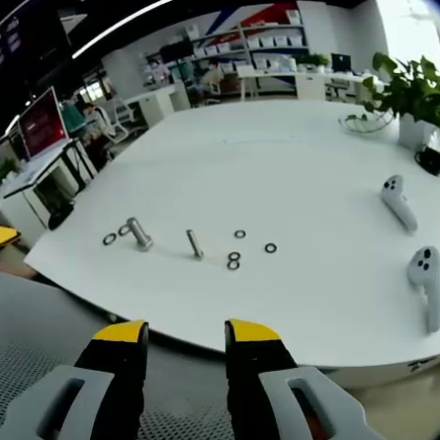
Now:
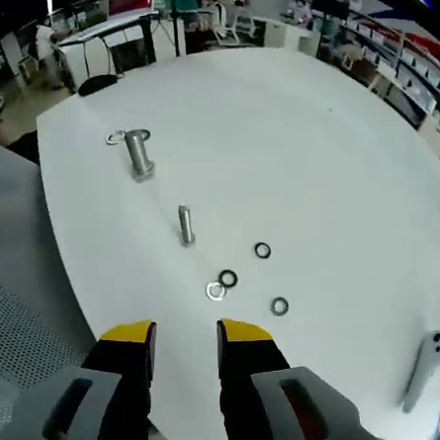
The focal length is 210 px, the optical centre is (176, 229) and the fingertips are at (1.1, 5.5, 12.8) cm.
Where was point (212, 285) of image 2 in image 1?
[228, 264]
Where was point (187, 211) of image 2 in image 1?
[192, 232]
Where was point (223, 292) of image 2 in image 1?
[236, 263]
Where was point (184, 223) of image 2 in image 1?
[193, 242]
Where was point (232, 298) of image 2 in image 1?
[242, 262]
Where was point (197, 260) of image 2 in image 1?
[210, 261]
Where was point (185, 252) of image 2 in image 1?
[201, 262]
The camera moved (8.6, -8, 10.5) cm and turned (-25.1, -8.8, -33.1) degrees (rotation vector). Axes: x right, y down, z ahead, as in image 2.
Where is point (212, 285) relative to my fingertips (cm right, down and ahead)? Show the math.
In image 1: (228, 264)
Lens distortion: small
With the camera's turn undone = (228, 264) rotated by (25.1, 8.8, 33.1) degrees = (259, 209)
Disparity in y = 209 − 285 = -76 px
Pixels from centre = 209 − 229 = -20 px
Depth = (focal length × move down − pixels from centre × move ahead) / disparity = (210 × (-8) − (-20) × 10.5) / (-76) = (-1680 − (-210)) / (-76) = -1470 / (-76) = 19.3 cm
Right of the camera ≈ 3.5 cm
Down from the camera ≈ 5.3 cm
Offset = (right, down, depth) − fingertips = (3.5, 5.3, 19.3) − (1.1, 5.5, 12.8) = (2.4, -0.2, 6.5) cm
Between the fingers? no
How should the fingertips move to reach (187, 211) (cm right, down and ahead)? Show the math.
In image 1: (192, 232)
Lens distortion: small
With the camera's turn undone = (192, 232) rotated by (25.1, 8.8, 33.1) degrees = (250, 158)
Disparity in x = 250 − 187 = 63 px
Pixels from centre = 250 − 176 = 74 px
Depth = (focal length × move right − pixels from centre × move ahead) / disparity = (210 × 8.6 − 74 × 10.5) / 63 = (1806 − 777) / 63 = 1029 / 63 = 16.3 cm
Right of the camera = (x − centre x) × depth / focal length = (187 − 176) × 16.3 / 210 = 0.9 cm
Down from the camera = (y − centre y) × depth / focal length = (211 − 229) × 16.3 / 210 = -1.4 cm
Offset = (right, down, depth) − fingertips = (0.9, -1.4, 16.3) − (1.1, 5.5, 12.8) = (-0.2, -6.9, 3.5) cm
Between the fingers? no
